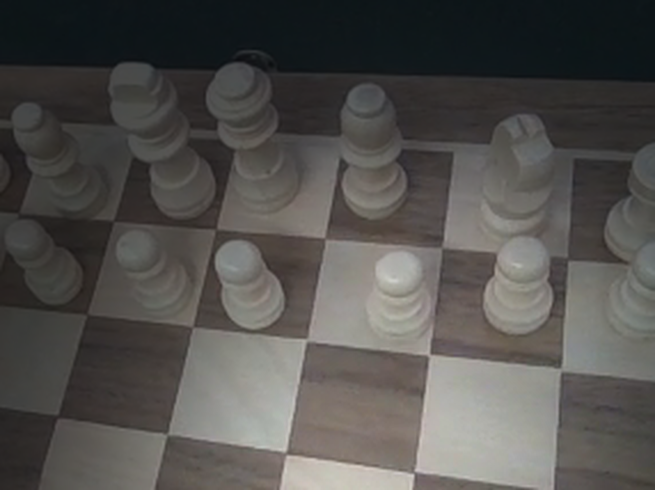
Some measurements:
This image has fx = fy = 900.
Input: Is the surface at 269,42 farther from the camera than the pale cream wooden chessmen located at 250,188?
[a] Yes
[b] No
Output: a
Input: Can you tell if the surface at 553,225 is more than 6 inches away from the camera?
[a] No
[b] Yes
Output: b
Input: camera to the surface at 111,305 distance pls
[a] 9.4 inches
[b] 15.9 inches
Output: a
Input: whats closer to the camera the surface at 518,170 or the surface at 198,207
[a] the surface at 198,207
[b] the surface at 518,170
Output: b
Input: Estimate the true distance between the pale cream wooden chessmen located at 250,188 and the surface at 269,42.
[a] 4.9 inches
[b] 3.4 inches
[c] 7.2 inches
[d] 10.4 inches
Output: b
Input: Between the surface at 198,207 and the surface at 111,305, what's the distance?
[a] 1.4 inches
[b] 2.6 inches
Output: a
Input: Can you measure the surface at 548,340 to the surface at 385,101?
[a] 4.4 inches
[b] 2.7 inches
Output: b
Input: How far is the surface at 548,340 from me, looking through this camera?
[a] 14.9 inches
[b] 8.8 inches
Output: b
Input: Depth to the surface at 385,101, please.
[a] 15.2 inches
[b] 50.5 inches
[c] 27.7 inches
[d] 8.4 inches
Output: d
